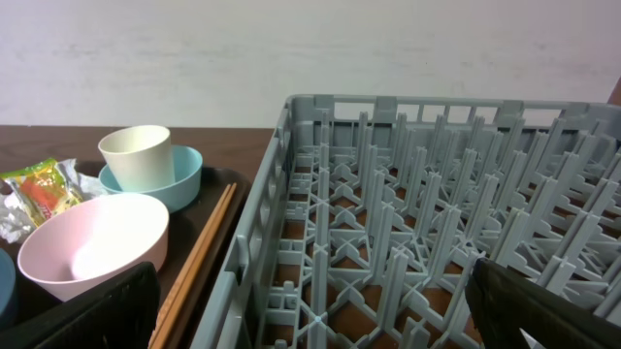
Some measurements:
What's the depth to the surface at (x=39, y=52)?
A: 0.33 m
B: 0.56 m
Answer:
B
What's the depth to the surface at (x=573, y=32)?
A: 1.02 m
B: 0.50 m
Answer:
B
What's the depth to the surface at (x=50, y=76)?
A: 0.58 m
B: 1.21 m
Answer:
A
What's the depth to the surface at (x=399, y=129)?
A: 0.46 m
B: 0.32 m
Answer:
A
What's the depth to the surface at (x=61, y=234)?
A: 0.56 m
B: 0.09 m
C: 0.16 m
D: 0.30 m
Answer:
D
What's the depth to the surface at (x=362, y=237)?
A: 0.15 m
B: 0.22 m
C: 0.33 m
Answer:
C
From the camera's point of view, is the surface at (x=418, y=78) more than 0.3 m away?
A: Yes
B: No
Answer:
A
